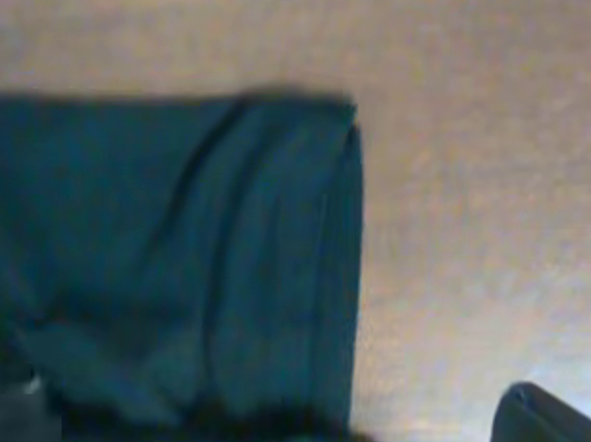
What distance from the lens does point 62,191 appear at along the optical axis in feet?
1.193

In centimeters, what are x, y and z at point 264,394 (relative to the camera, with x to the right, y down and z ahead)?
(-1.7, 9.4, 34.4)

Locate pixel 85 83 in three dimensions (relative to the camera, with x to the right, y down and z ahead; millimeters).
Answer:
(-128, -84, 371)

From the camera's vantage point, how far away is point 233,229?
1.149 feet

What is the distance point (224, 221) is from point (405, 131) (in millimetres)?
113

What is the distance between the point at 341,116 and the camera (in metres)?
0.347

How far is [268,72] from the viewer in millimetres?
358

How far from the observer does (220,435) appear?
1.130 feet

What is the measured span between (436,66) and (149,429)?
0.256 m

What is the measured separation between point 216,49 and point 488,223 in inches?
7.21

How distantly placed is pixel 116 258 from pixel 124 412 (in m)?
0.085

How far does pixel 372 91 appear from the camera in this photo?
35.0 cm

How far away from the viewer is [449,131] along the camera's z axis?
34.4cm

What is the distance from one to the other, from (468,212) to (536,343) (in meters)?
0.075

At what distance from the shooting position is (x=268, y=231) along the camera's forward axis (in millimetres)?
349

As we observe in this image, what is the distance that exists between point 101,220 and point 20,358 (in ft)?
0.305

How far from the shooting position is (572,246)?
332 mm

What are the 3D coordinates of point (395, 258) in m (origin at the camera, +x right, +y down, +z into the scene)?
(0.054, 0.020, 0.343)
